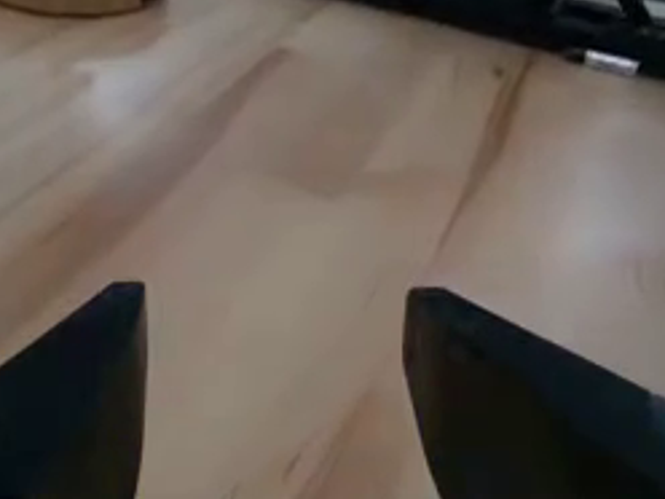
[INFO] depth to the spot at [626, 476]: 6.8 cm
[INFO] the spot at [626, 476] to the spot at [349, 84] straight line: 45.0 cm
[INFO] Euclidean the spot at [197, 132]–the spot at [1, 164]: 9.9 cm
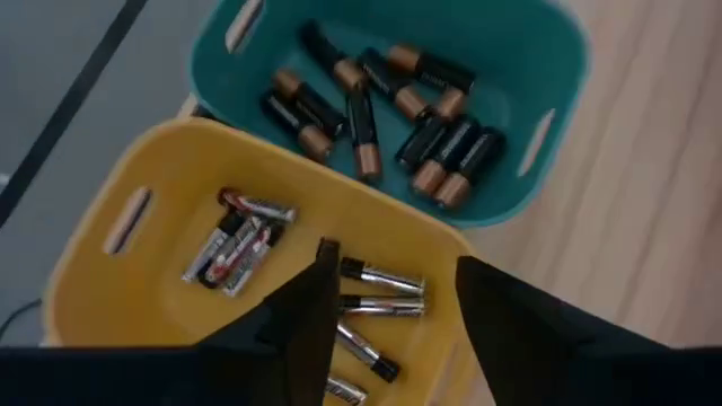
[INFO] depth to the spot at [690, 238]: 18.2 cm
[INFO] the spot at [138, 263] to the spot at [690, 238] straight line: 27.1 cm
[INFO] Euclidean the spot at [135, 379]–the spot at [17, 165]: 157.9 cm
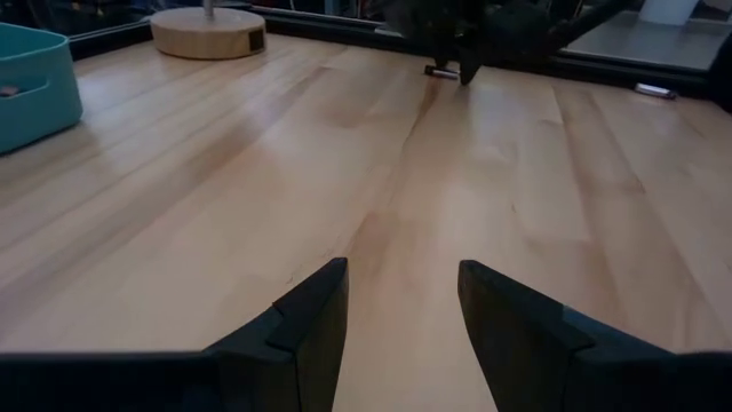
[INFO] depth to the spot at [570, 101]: 42.2 cm
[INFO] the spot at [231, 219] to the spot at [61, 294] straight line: 8.5 cm
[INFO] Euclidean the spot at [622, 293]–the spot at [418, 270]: 10.7 cm
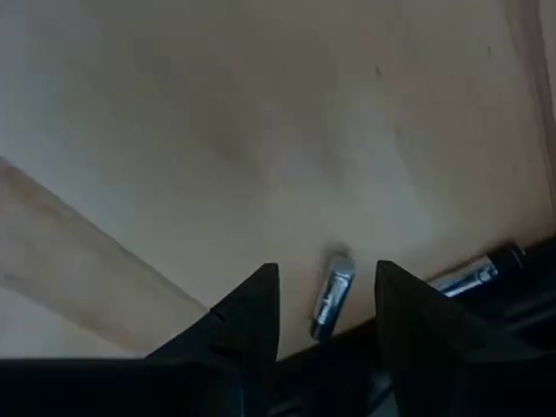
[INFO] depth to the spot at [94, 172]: 11.1 cm
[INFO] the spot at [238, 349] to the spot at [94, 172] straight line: 7.6 cm
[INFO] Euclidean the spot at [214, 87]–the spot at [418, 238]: 9.2 cm
